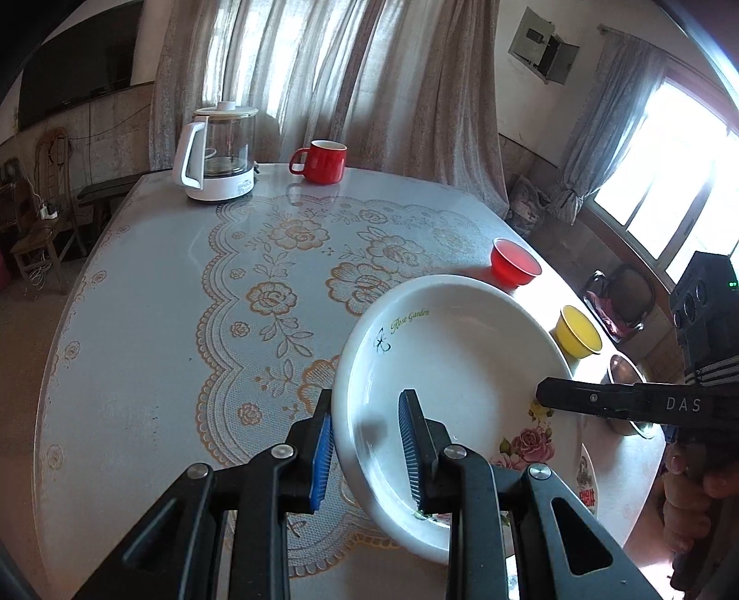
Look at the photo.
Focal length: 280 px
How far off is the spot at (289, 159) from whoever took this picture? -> 1480 millimeters
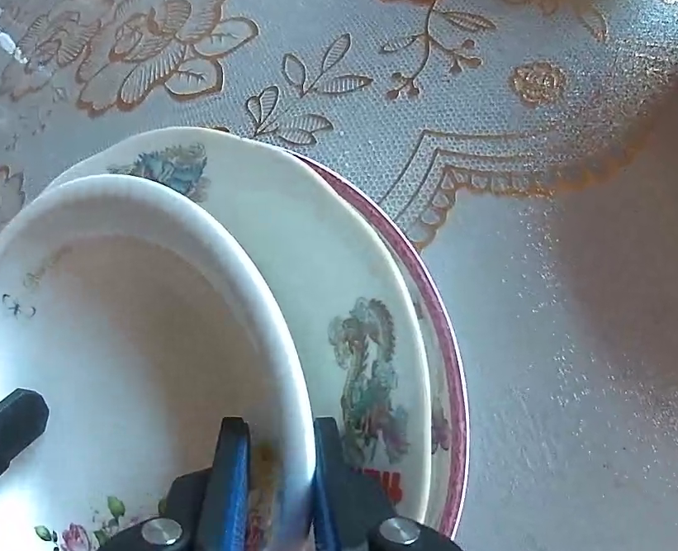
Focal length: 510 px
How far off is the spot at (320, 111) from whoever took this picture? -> 195 millimeters
